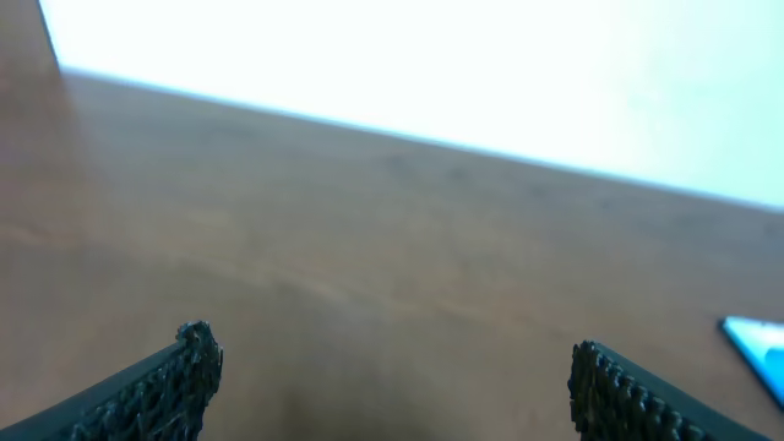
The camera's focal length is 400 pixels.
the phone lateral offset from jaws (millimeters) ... right 324
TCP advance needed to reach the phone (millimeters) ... 203
